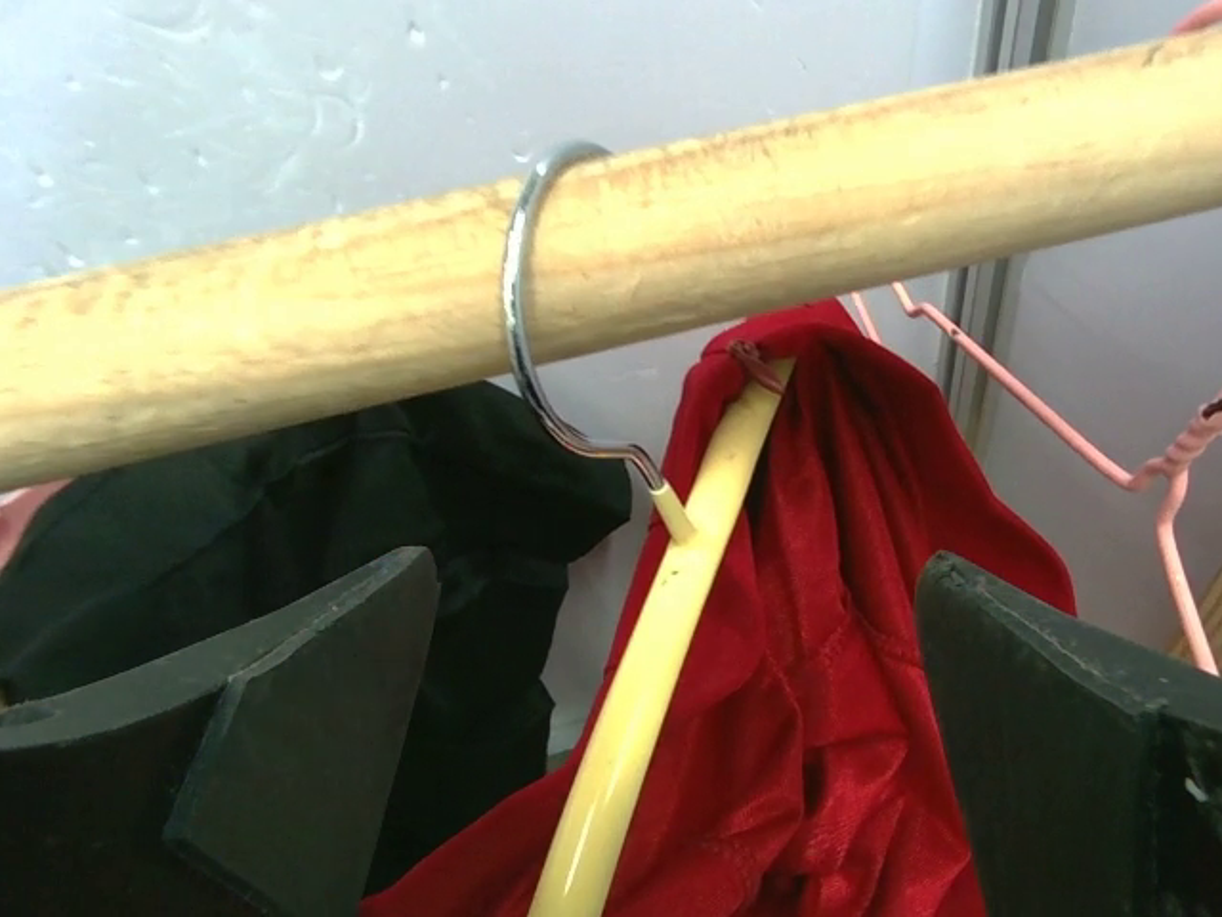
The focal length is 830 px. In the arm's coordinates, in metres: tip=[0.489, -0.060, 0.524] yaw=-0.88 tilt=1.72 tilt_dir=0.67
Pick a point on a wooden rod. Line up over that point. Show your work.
Wooden rod: at (62, 377)
Where the gripper would land: (667, 568)
Error right in the image ≈ -0.073 m
Error up in the image ≈ -0.011 m, after correcting for the viewing angle (in raw pixels, the point is above the landing spot)
Image right, in the arm's axes = (cos(yaw), sin(yaw)) = (cos(-0.88), sin(-0.88)) = (0.637, -0.771)
Image up, in the arm's axes = (-sin(yaw), cos(yaw)) = (0.771, 0.637)
Move = error right · image right + error up · image up = -0.073 · (0.637, -0.771) + (-0.011) · (0.771, 0.637) = (-0.055, 0.049) m
Target = tip + move = (0.489, -0.060) + (-0.055, 0.049) = (0.434, -0.011) m
Distance to move = √((-0.055)² + 0.049²) = 0.074 m
Lined up already (within 0.02 m)? 0.074 ≥ 0.02, so no
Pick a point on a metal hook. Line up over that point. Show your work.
Metal hook: at (550, 170)
Where the gripper would land: (667, 568)
Error right in the image ≈ -0.008 m
Error up in the image ≈ 0.016 m
Image right, in the arm's axes = (cos(yaw), sin(yaw)) = (cos(-0.88), sin(-0.88)) = (0.637, -0.771)
Image up, in the arm's axes = (-sin(yaw), cos(yaw)) = (0.771, 0.637)
Move = error right · image right + error up · image up = -0.008 · (0.637, -0.771) + 0.016 · (0.771, 0.637) = (0.007, 0.016) m
Target = tip + move = (0.489, -0.060) + (0.007, 0.016) = (0.496, -0.044) m
Distance to move = √(0.007² + 0.016²) = 0.017 m
Lined up already (within 0.02 m)? 0.017 < 0.02, so yes
